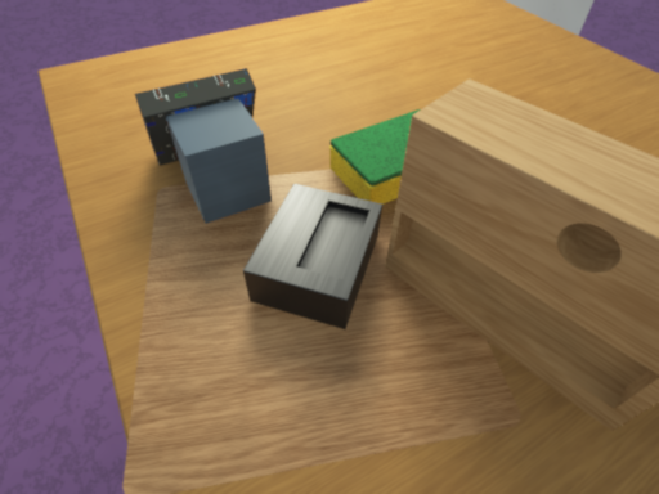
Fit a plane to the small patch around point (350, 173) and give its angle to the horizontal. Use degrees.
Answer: 89 degrees.
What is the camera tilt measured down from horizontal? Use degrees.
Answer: 49 degrees.
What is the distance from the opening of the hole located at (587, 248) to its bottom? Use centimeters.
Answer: 2 centimetres.
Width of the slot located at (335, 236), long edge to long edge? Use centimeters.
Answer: 4 centimetres.
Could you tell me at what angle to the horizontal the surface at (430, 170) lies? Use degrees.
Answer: 90 degrees.
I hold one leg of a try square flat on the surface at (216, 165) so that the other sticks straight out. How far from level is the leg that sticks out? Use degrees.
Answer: 0 degrees.
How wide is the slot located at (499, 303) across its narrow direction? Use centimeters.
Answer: 5 centimetres.
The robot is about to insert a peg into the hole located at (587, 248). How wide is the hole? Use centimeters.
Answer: 3 centimetres.
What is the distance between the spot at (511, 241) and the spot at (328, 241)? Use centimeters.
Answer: 14 centimetres.
